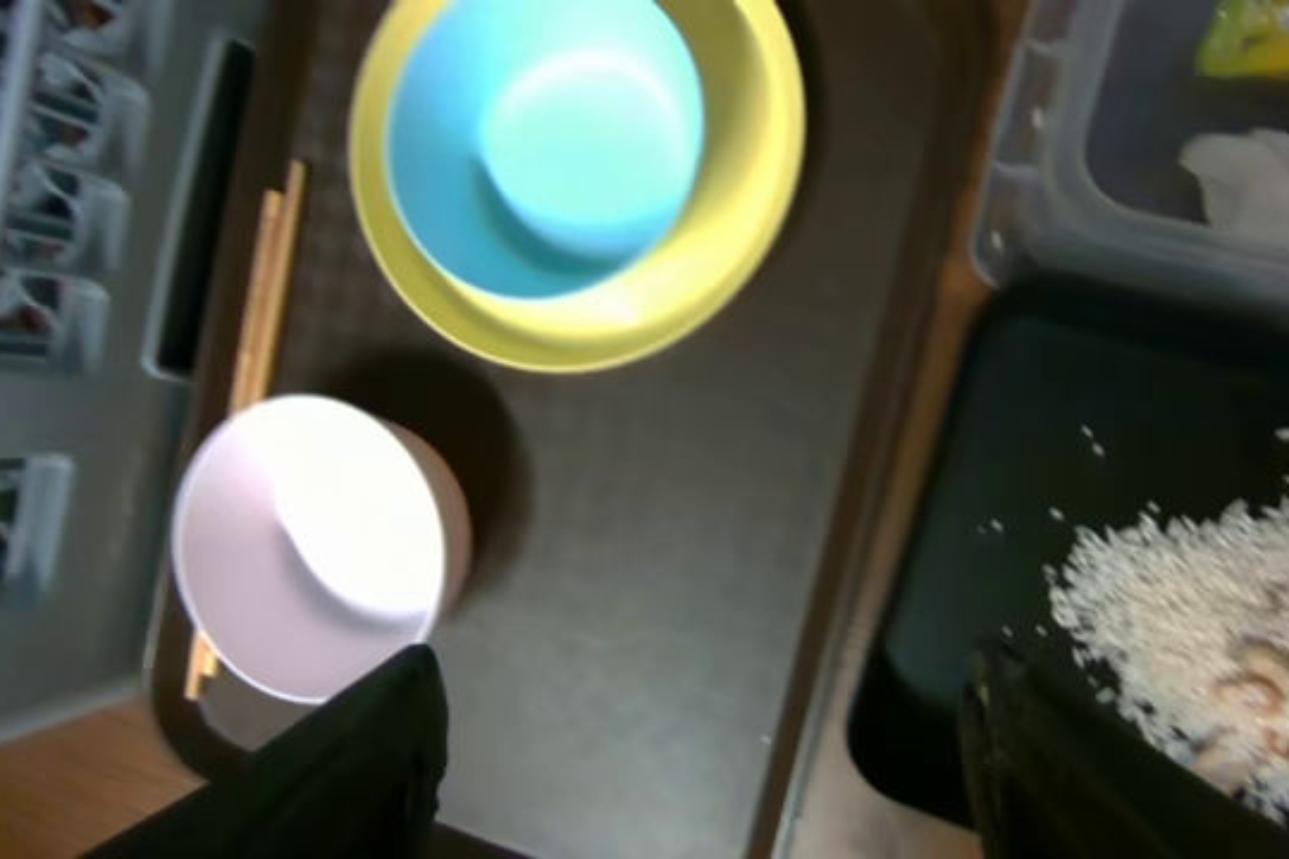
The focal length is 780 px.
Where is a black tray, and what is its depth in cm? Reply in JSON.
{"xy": [671, 485], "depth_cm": 31.9}
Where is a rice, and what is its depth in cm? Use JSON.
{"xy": [1249, 612], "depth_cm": 27.1}
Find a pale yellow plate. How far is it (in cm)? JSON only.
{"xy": [581, 332], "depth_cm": 31.8}
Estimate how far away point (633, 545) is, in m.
0.32
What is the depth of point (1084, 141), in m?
0.28
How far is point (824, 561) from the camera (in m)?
0.31
